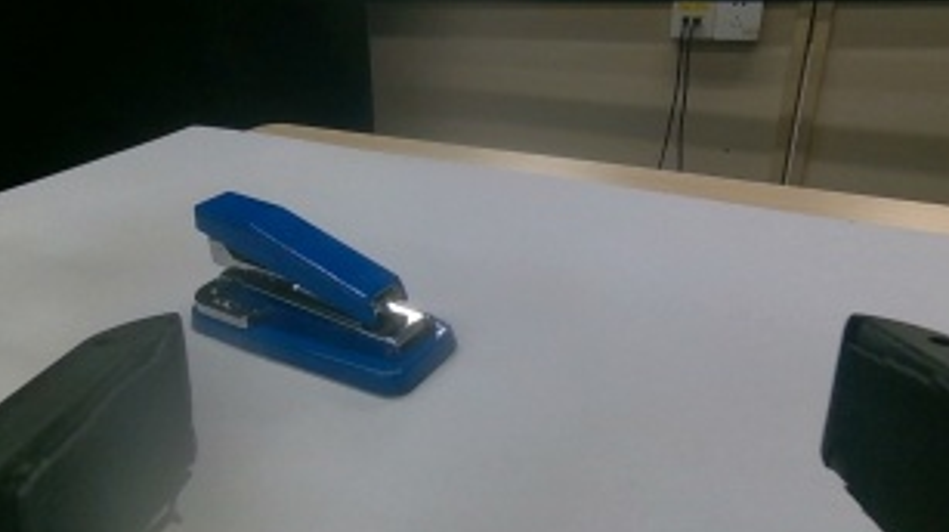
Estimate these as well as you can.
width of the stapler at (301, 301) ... 6 cm
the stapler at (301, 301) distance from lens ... 30 cm
